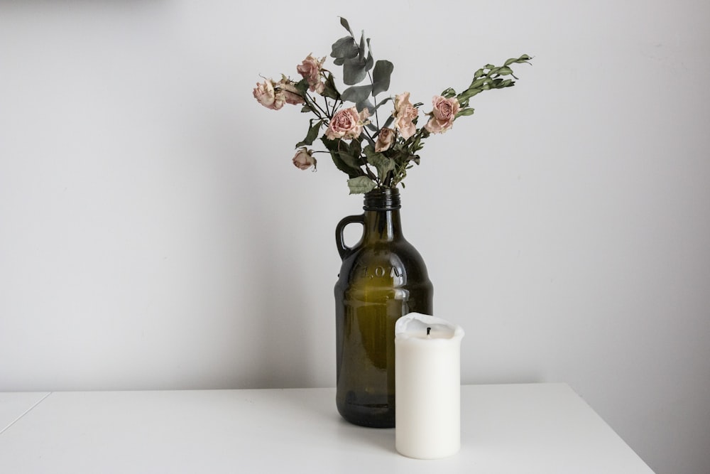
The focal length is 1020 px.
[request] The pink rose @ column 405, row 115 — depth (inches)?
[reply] 40.9 inches.
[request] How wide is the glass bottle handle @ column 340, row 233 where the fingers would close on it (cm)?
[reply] 3.2 centimetres.
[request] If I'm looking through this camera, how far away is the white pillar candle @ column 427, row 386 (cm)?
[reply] 101.9 centimetres.
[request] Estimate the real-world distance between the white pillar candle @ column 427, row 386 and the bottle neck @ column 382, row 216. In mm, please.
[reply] 197 millimetres.
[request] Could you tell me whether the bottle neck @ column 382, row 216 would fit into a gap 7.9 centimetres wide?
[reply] Yes.
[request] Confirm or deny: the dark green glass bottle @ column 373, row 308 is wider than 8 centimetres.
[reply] Yes.
